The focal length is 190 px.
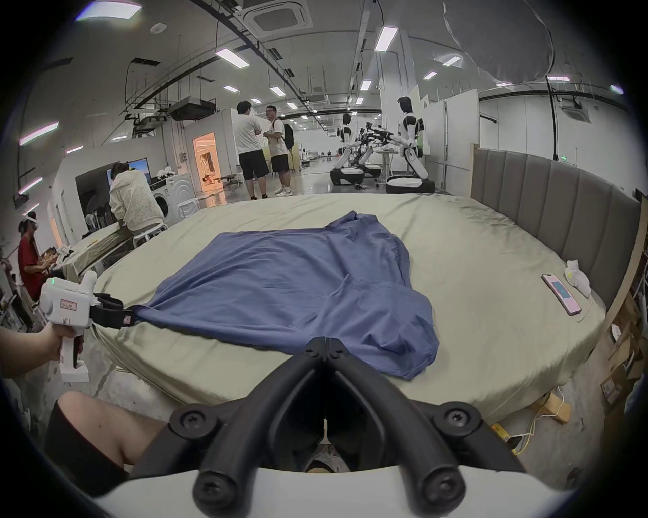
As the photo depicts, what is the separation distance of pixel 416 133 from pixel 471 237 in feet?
7.676

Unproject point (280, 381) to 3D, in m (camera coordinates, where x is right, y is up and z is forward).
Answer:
(-0.019, -0.052, 0.070)

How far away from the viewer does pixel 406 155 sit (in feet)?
7.584

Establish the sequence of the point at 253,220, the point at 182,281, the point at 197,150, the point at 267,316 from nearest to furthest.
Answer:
the point at 267,316 → the point at 182,281 → the point at 253,220 → the point at 197,150

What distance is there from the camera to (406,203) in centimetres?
88.6

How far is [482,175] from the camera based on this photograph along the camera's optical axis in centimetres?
83.4

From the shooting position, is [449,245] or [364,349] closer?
[364,349]

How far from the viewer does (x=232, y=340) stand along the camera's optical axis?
10.26 inches

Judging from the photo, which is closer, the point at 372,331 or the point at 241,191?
the point at 372,331

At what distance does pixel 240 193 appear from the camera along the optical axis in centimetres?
484.5

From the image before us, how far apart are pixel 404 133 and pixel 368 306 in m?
2.758

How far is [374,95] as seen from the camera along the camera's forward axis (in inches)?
229.15

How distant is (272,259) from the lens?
1.595 feet

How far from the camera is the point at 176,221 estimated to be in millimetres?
2243

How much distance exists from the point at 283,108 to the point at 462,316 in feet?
30.376

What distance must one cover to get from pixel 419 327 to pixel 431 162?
167.72 inches

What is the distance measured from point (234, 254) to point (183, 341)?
307 millimetres

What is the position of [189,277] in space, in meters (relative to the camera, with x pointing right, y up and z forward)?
(-0.358, -0.048, 0.429)

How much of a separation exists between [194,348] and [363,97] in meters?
9.067

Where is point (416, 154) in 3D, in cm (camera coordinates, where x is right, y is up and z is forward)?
(130.5, 147.4, 226.0)

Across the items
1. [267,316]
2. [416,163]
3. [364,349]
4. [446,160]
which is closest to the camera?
[364,349]

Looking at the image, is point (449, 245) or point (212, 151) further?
point (212, 151)

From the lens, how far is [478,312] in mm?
269
